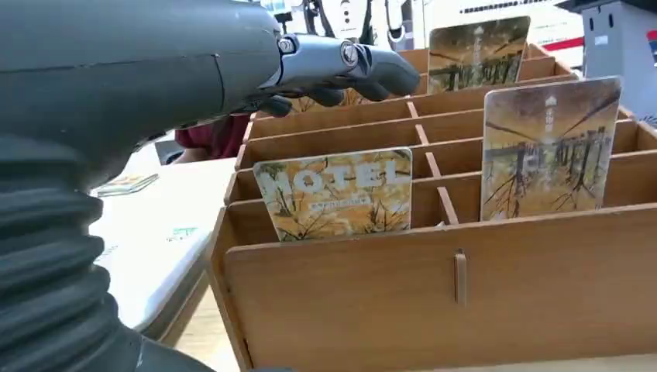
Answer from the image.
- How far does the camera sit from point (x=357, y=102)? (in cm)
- 17.3 cm.
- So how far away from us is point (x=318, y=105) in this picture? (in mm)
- 176 mm.
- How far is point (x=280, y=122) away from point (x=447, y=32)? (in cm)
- 9.3 cm.
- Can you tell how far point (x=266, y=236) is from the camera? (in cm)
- 13.5 cm.
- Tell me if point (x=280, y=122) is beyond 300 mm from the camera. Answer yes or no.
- No.
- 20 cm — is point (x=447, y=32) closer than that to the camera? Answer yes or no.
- Yes.
